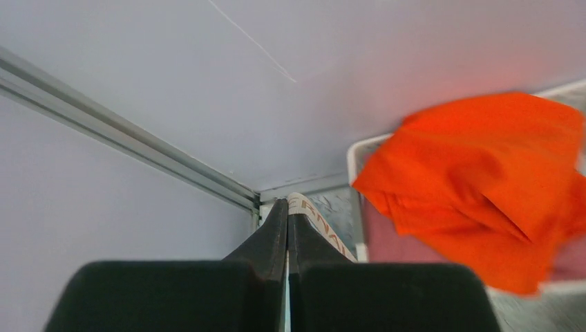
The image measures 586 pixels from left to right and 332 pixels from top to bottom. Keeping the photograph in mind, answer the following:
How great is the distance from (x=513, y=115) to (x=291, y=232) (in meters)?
0.327

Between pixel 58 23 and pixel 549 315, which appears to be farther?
pixel 549 315

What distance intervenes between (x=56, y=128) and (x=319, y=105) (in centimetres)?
28.7

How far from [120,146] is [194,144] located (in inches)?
3.82

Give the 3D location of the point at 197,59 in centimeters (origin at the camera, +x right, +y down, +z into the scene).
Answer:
(-9.5, -10.8, 29.0)

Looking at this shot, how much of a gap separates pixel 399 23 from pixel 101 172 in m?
0.353

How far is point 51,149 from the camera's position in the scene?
303 mm

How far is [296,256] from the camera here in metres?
0.079

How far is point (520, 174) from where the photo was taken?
0.885 feet

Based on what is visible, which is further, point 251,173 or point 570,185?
point 251,173

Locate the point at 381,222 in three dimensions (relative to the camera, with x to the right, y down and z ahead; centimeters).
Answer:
(10.8, 6.6, 36.7)

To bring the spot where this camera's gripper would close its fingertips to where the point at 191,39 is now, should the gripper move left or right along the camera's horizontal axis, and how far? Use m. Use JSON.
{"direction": "left", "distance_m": 0.092}

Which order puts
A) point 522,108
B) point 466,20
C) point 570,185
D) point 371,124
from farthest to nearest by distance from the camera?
point 371,124
point 522,108
point 570,185
point 466,20

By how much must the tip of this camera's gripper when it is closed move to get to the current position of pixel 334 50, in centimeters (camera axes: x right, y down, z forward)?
(4.0, -13.2, 13.2)

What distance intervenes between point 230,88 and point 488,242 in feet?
1.009

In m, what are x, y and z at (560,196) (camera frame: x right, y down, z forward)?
(0.245, 0.025, 0.270)

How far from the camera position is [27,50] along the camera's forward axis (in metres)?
0.270

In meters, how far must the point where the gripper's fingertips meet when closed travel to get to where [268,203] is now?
0.437

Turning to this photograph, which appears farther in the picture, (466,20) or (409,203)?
(409,203)

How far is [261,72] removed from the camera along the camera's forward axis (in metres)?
0.307

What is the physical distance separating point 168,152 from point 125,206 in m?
0.095

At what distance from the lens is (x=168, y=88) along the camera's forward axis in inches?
12.86

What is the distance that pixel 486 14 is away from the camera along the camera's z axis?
0.809 feet

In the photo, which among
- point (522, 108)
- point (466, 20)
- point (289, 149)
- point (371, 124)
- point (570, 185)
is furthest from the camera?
point (289, 149)

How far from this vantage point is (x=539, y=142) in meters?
0.295

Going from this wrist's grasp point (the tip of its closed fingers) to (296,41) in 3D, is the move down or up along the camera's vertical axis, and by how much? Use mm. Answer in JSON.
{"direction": "up", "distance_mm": 136}

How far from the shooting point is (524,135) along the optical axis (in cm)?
30.2
